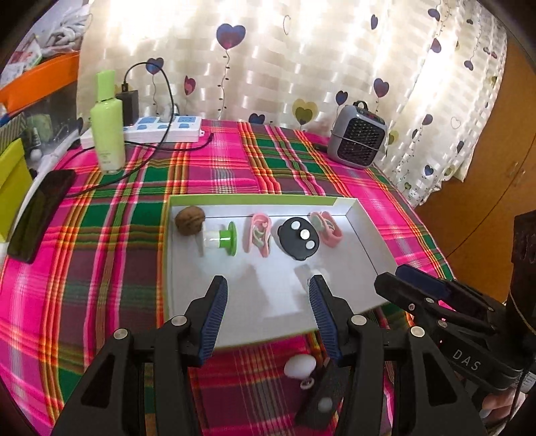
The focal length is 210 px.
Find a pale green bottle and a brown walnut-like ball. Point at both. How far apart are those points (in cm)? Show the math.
Pale green bottle: pixel (107, 114), depth ≈ 17.2 cm
Brown walnut-like ball: pixel (188, 220), depth ≈ 19.0 cm
Difference across the image ≈ 18.8 cm
Depth difference = 19.0 − 17.2 = 1.8 cm
Distance = √(difference across the image² + depth difference²) = √(18.8² + 1.8²) = 18.9 cm
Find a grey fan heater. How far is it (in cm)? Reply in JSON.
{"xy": [360, 132], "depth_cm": 35.7}
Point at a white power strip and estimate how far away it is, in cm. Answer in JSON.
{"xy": [147, 129], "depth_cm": 29.4}
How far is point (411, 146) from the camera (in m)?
0.684
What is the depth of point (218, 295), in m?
0.097
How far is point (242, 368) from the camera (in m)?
0.137
